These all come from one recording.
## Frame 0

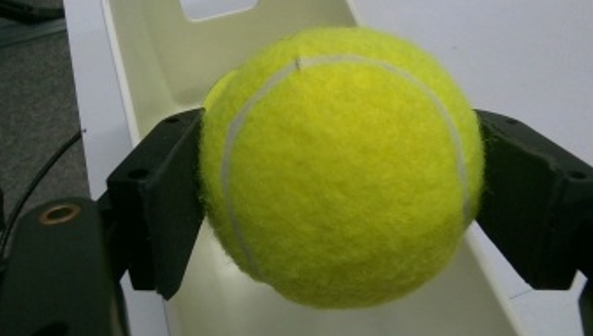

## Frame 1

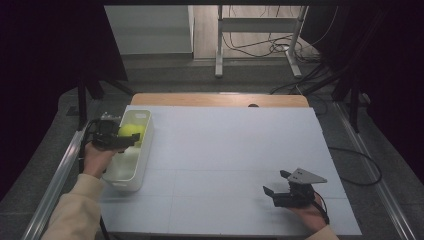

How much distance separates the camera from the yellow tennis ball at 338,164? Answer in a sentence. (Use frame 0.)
The camera is separated from the yellow tennis ball at 338,164 by 7.7 cm.
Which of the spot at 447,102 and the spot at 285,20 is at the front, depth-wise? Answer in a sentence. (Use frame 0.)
In the comparison between the spot at 447,102 and the spot at 285,20, the closer to the camera is the spot at 447,102.
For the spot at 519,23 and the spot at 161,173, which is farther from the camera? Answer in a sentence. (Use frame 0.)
Comparing how far the spot at 519,23 and the spot at 161,173 are from the camera, the farther is the spot at 519,23.
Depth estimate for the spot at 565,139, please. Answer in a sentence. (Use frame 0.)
The distance between the camera and the spot at 565,139 comes out to 23.7 cm.
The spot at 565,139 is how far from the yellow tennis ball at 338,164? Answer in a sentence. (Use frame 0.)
The real-world distance between the yellow tennis ball at 338,164 and the spot at 565,139 is approximately 23.0 cm.
